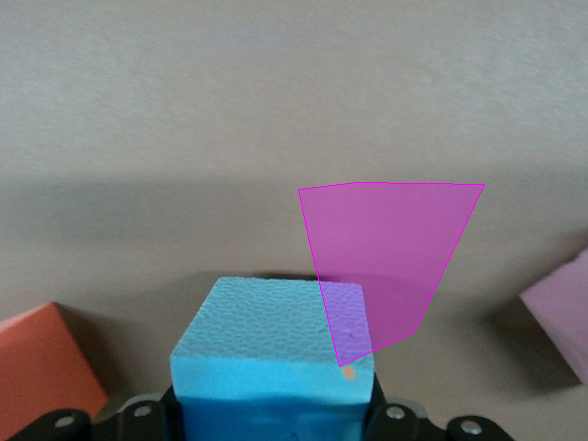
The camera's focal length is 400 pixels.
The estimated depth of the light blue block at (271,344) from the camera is 120 mm.
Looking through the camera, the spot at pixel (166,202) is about 185 mm away.
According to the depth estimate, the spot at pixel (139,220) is 188 mm from the camera.
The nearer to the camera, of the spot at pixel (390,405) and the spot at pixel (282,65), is the spot at pixel (390,405).
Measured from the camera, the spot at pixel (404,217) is 177 mm away.
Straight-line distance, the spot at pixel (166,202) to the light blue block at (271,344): 94 mm.
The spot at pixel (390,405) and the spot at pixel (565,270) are 112 mm apart.
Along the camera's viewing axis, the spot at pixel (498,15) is 158 mm out.
